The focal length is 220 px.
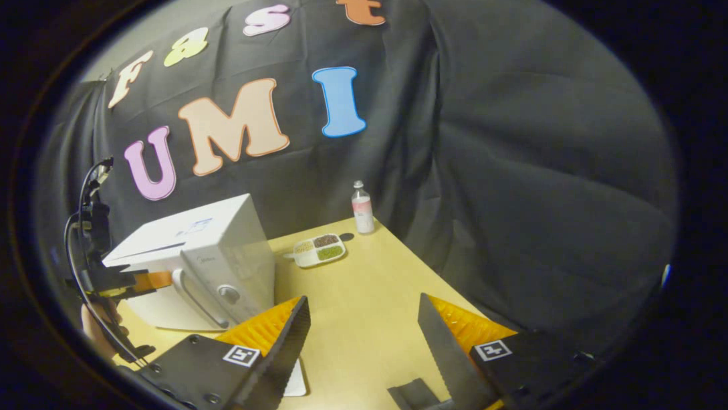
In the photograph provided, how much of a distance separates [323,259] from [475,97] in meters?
0.81

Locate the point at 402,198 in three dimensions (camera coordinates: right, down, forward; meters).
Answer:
(0.162, -0.033, 0.896)

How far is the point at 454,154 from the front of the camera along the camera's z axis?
0.78 meters

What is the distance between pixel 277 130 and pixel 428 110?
59.5cm

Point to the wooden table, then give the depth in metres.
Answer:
(366, 313), 0.398 metres

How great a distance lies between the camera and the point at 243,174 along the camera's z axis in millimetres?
658

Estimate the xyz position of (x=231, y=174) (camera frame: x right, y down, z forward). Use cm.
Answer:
(-46.7, -12.5, 64.3)

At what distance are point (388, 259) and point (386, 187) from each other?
387 mm

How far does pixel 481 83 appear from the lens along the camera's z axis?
0.55 m

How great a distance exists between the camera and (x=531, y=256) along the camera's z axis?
1.776 feet

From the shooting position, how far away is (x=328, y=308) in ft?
1.39

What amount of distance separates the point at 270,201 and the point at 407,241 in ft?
2.11

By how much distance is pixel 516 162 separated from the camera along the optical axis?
540 millimetres

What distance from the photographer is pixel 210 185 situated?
62.9cm

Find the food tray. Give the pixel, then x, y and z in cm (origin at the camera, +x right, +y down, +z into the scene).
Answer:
(319,249), at (-14.2, 15.8, 65.1)

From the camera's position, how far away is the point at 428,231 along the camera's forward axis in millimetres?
944

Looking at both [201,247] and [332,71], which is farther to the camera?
[332,71]

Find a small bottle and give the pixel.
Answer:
(362, 208)

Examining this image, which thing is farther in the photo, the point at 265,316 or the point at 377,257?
the point at 377,257

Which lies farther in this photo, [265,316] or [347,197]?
[347,197]
